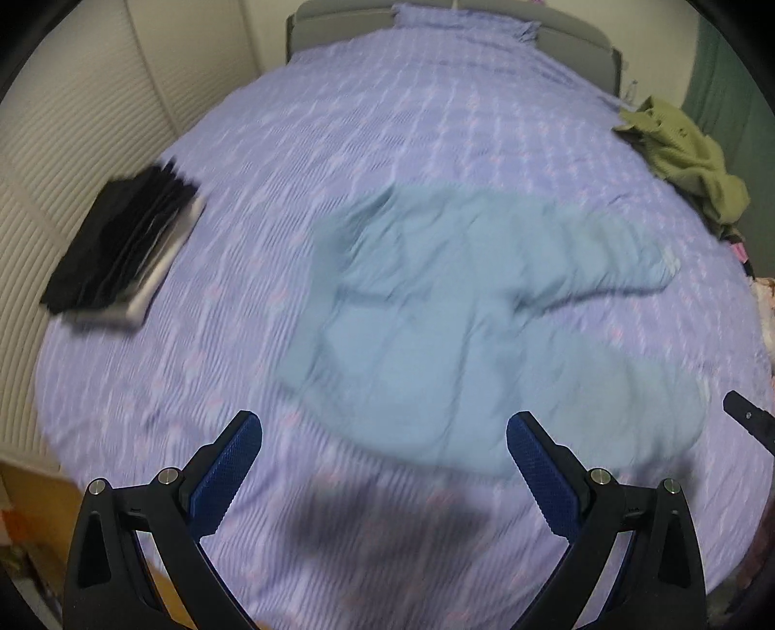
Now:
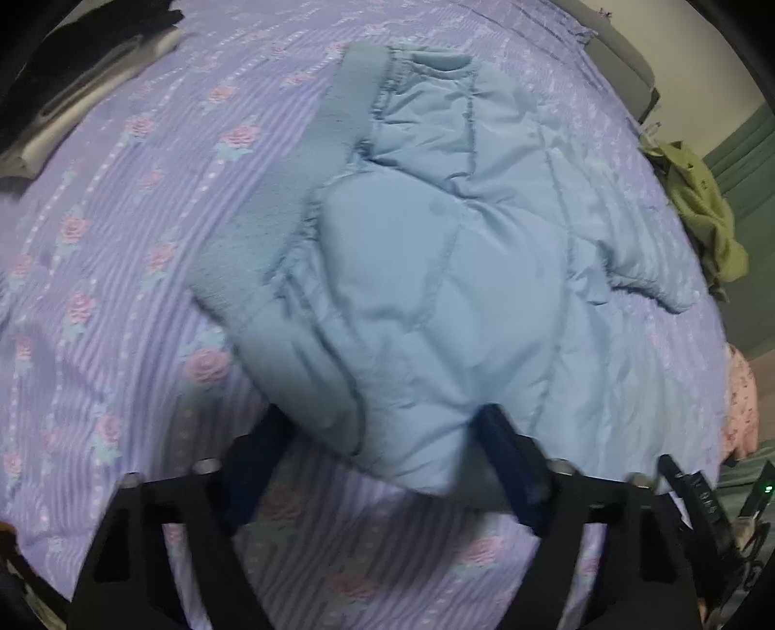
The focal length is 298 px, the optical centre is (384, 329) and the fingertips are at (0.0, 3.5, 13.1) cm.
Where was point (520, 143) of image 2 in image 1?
[439, 241]
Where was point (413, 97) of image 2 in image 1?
[362, 243]
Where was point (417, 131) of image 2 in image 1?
[367, 270]
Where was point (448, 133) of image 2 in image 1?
[385, 263]
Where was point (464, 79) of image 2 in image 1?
[391, 208]
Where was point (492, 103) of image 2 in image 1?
[415, 216]
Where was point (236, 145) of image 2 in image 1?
[278, 302]
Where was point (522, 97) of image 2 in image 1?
[439, 196]
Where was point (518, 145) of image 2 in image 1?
[437, 243]
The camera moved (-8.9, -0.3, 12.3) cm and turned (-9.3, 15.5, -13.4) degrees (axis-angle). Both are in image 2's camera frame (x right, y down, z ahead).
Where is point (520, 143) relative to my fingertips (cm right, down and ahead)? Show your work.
Match in image 1: (439, 241)
Lens distortion: too large to triangulate
Depth by eye ≈ 15.1 cm
Right of the camera ≈ 8.9 cm
Down from the camera ≈ -12.1 cm
Offset = (right, down, depth) - fingertips = (8.9, -12.1, 15.1) - (0.0, 3.5, 13.1) = (8.9, -15.6, 2.0) cm
Is that point where the fingertips would close? no
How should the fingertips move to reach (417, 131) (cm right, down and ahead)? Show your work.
Match in image 1: (367, 270)
Lens distortion: significant, but it mostly cancels in the depth
Without the rotation = (367, 270) rotated by (9.3, -15.5, 13.4) degrees = (302, 201)
Shift in x = 302 - 417 = -115 px
Pixels from centre = 302 - 384 = -82 px
Depth = (focal length · move right - pixels from centre · move ahead) / shift = (298 · (-8.9) - (-82) · 12.3) / (-115) = (-2652.2 - (-1008.6)) / (-115) = -1643.6 / (-115) = 14.3 cm
Right of the camera ≈ 1.9 cm
Down from the camera ≈ -11.4 cm
Offset = (right, down, depth) - fingertips = (1.9, -11.4, 14.3) - (0.0, 3.5, 13.1) = (1.9, -14.9, 1.2) cm
Is that point where the fingertips would close? no
